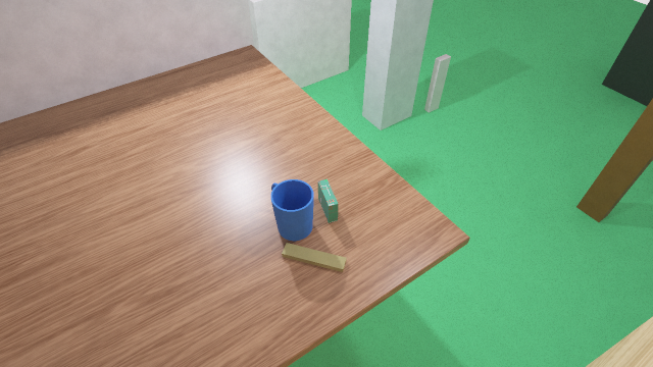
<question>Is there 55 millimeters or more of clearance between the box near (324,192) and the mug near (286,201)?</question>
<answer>nope</answer>
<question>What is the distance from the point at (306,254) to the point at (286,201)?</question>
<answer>145 millimeters</answer>
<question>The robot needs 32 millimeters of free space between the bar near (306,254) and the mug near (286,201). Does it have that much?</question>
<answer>nope</answer>
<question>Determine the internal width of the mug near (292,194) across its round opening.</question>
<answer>91 millimeters</answer>
